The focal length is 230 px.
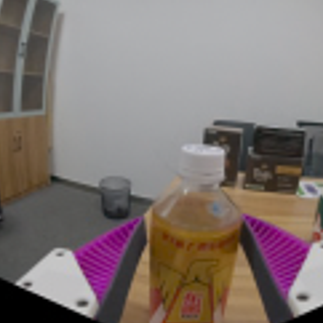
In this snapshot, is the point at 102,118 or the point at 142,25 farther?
the point at 102,118

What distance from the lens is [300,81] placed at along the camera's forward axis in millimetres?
1441

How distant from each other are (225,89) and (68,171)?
5.447 feet

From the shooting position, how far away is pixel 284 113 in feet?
5.048

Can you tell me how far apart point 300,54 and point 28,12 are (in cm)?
221.1

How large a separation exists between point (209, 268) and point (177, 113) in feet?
5.538

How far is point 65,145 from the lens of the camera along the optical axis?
7.000 feet

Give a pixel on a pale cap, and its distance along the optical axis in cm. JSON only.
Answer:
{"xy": [201, 169], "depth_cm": 13.3}

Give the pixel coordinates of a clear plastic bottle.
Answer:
(196, 252)

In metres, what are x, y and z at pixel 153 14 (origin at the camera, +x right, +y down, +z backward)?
(-0.099, -1.158, -1.601)

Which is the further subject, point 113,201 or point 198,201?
point 113,201

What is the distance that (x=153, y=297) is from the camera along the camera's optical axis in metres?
0.155

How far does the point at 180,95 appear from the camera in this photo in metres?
1.717

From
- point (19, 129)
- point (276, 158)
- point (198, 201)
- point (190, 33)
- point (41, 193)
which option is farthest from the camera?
point (41, 193)

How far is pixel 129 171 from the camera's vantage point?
2003 millimetres

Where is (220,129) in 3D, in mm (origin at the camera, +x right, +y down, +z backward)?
(145, -78, -564)

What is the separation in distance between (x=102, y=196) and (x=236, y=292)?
1.672 meters

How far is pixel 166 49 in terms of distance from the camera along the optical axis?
1.651 m

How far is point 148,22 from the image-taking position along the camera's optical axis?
163.0cm
